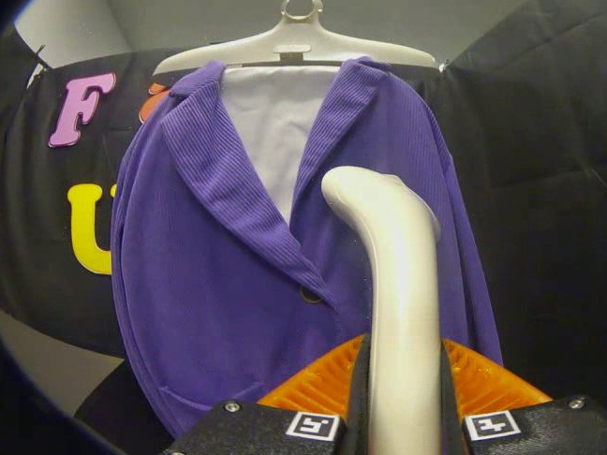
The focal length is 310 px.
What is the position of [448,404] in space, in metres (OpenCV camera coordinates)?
(0.039, 0.066, 0.074)

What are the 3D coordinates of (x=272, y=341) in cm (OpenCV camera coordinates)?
(-3.4, 11.3, 25.4)

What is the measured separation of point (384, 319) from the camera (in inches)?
4.69

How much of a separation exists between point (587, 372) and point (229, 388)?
26.63 inches

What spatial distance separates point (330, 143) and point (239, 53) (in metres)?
0.212

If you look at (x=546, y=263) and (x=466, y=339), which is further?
(x=546, y=263)

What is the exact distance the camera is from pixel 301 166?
0.907ft

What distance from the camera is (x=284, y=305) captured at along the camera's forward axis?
0.255m

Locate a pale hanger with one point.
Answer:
(295, 44)

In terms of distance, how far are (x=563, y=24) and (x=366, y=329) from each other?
2.818ft

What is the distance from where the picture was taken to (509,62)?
1.963 ft

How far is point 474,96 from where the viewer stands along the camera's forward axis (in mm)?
778

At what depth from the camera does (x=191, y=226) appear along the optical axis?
268 millimetres

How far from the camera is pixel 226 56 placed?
1.102ft

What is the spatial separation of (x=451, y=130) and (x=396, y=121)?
801mm

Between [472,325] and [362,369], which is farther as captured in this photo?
[472,325]

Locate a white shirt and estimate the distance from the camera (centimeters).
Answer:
(272,128), 30.3 centimeters

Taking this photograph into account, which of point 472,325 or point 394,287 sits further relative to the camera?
point 472,325

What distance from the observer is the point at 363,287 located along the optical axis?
258 millimetres

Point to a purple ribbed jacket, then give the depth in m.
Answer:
(234, 269), 0.260 m

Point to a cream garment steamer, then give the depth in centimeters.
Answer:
(398, 278), 12.5 centimeters
